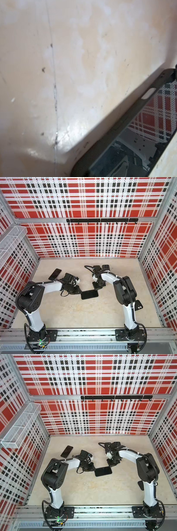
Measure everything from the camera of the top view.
1. dist pixel (6, 154) to the matte black flexible phone case at (133, 117)? Give it in cm. Write numbers in words.
nine centimetres
2. What depth does the camera see pixel (165, 57) at? Give it in cm. Write numbers in words.
sixteen centimetres
3. Which is closer to the camera if you compare pixel (165, 46) and the matte black flexible phone case at (133, 117)?
the matte black flexible phone case at (133, 117)
4. Work out how far pixel (165, 57) is from pixel (165, 46). Give it in cm. Write numbers in words.
one centimetre
5. How far away does pixel (116, 33) sit from the point where this was shot? Give it in cm. Write numbers in words.
eleven centimetres
6. Pixel (77, 112) is how far from pixel (116, 33)? Give it in cm. Write numbers in words.
six centimetres
7. Pixel (6, 154) or pixel (77, 112): which one is nearer the camera?
pixel (6, 154)
